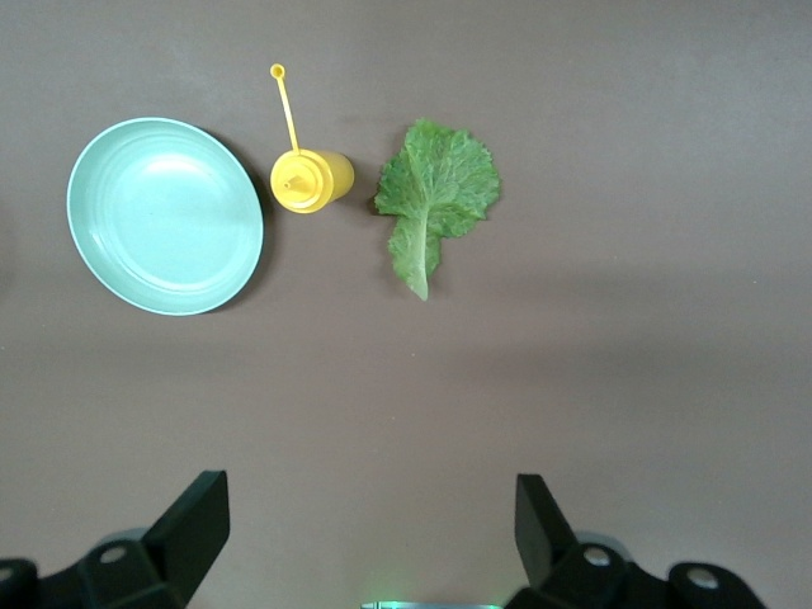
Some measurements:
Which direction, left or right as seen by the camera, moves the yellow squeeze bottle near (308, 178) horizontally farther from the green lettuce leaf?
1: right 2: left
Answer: 2
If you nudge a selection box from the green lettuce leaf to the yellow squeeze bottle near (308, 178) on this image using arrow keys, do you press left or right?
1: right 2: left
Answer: 2
